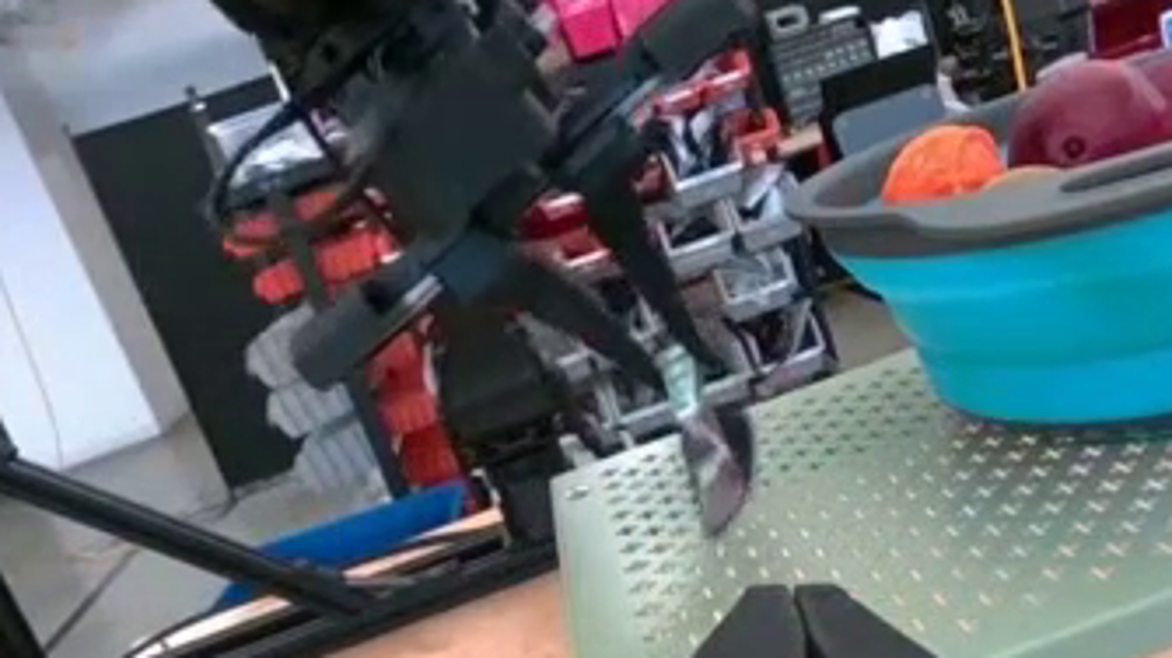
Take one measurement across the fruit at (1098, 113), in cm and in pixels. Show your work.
Actual span ≈ 4.0 cm
Edges: (1019, 113), (1166, 113)
Span in pixels = 1166 − 1019 = 147 px
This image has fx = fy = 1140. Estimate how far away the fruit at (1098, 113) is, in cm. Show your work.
Distance = focal length × actual span ÷ span in pixels = 1140 × 4.0 ÷ 147 = 31.0 cm
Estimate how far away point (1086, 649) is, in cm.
22.9
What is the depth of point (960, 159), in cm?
36.2
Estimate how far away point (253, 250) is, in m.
2.624
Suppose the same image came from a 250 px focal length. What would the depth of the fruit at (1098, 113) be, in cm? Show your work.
Distance = focal length × actual span ÷ span in pixels = 250 × 4.0 ÷ 147 = 6.8 cm
